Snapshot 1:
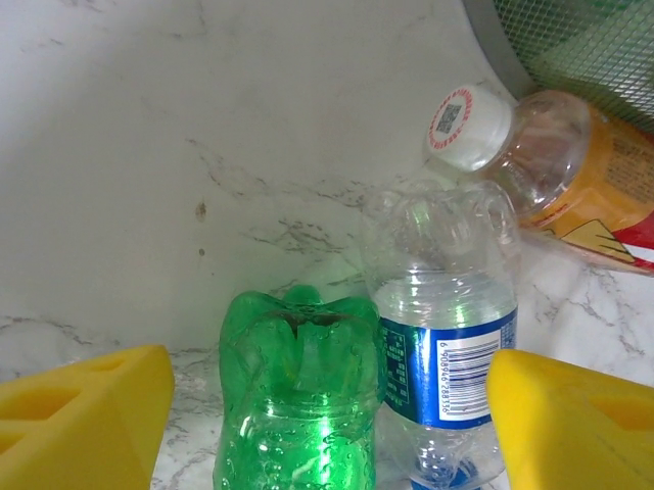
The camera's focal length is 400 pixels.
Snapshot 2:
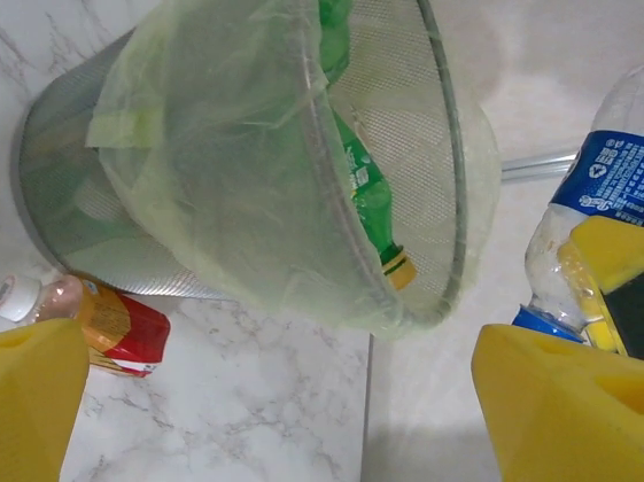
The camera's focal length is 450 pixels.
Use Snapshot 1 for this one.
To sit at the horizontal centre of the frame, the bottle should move left.
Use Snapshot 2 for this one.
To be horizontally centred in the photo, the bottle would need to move right.
